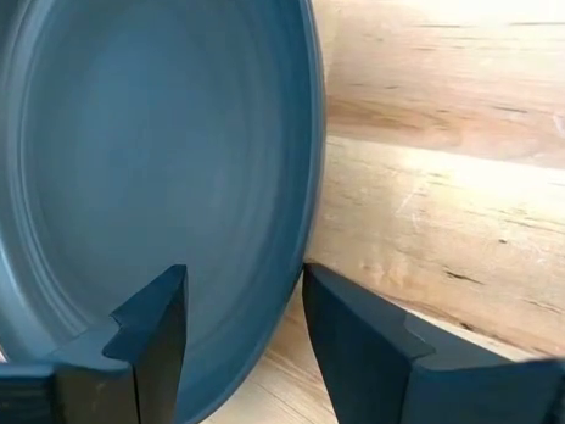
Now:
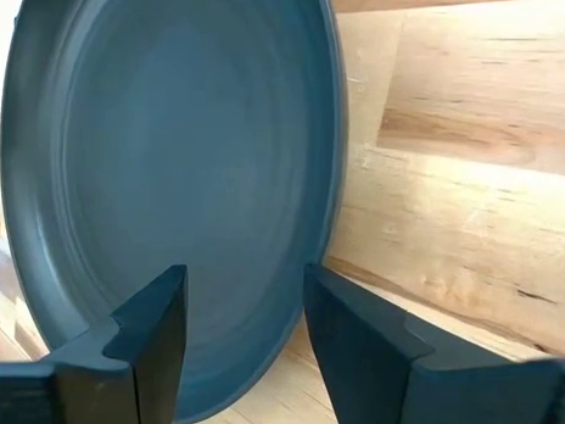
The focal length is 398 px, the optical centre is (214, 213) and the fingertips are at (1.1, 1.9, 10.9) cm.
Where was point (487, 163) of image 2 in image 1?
[419, 148]
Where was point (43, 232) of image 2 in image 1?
out of view
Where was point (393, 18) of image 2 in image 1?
[331, 6]
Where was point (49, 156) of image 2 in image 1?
[5, 154]
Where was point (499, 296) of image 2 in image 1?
[431, 278]
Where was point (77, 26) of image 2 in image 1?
[33, 11]
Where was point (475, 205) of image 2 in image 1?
[408, 189]
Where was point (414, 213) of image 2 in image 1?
[353, 199]
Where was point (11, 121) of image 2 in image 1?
out of view
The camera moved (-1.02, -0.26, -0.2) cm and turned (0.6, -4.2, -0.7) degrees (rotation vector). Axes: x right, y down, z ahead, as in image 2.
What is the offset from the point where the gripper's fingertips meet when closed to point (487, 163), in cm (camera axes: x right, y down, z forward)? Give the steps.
Same point in image 1: (419, 148)
Lens distortion: small
With the camera's turn undone = (419, 148) rotated by (-0.6, 4.2, 0.7) degrees = (458, 152)
Parallax in x = 458 − 487 = -29 px
Pixels from centre = 458 − 214 = 244 px
Depth = (focal length × move right − pixels from centre × move ahead) / parallax = (398 × (-1.02) − 244 × (-0.2)) / (-29) = (-405.96 − (-48.8)) / (-29) = -357.16 / (-29) = 12.3 cm
Right of the camera ≈ 8.6 cm
Down from the camera ≈ -1.6 cm
From the fingertips = (right, down, depth) − fingertips = (8.6, -1.6, 12.3) − (1.1, 1.9, 10.9) = (7.5, -3.5, 1.4) cm
Between the fingers? no
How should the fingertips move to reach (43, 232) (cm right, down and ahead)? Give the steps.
Same point in image 1: out of view, so can't triangulate
Depth ≈ 25.8 cm
Right of the camera = (x − centre x) × depth / focal length = (43 − 214) × 25.8 / 398 = -11.1 cm
Down from the camera = (y − centre y) × depth / focal length = (232 − 213) × 25.8 / 398 = 1.2 cm
From the fingertips = (right, down, depth) − fingertips = (-11.1, 1.2, 25.8) − (1.1, 1.9, 10.9) = (-12.2, -0.7, 14.9) cm
Between the fingers? no
